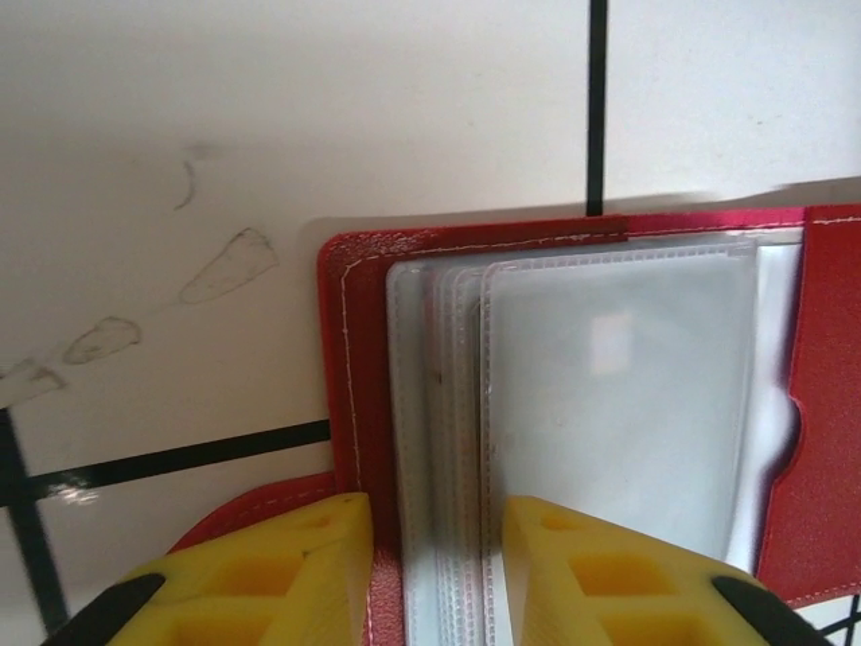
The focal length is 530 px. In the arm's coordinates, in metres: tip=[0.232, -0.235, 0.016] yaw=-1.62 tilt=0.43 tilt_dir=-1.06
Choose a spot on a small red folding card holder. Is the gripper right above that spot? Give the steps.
Small red folding card holder: pixel (811, 545)
Spot straight below the gripper: (434, 517)
Offset right in the image ≈ 0.108 m
Offset up in the image ≈ -0.034 m
Image right, in the arm's axes = (cos(yaw), sin(yaw)) = (cos(-1.62), sin(-1.62)) = (-0.049, -0.999)
Image up, in the arm's axes = (-sin(yaw), cos(yaw)) = (0.999, -0.049)
Move = offset right × image right + offset up × image up = 0.108 × (-0.049, -0.999) + (-0.034) × (0.999, -0.049) = (-0.039, -0.106) m
Goal = tip + move = (0.232, -0.235) + (-0.039, -0.106) = (0.193, -0.341) m
Distance to move = √((-0.039)² + (-0.106)²) = 0.113 m
Lined up (within 0.02 m)? 0.113 ≥ 0.02, so no
